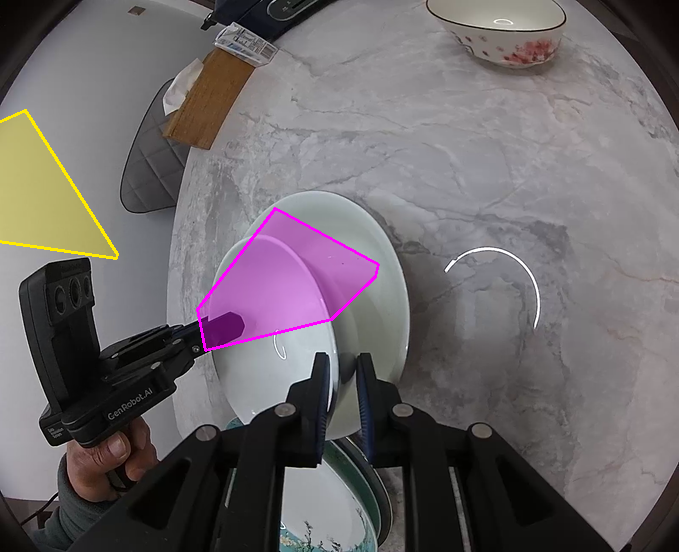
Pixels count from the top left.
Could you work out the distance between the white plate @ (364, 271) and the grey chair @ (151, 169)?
830 millimeters

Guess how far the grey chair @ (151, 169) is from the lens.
585 millimeters

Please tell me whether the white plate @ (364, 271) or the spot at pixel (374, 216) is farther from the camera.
the spot at pixel (374, 216)

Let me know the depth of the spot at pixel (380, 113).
182 millimeters

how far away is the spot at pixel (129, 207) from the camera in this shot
578 millimeters

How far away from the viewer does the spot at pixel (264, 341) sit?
165 millimeters

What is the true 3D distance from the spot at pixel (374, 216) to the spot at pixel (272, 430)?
160 millimeters

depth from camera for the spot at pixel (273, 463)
54 millimeters

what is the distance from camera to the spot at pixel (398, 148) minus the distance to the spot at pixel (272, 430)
107 millimeters

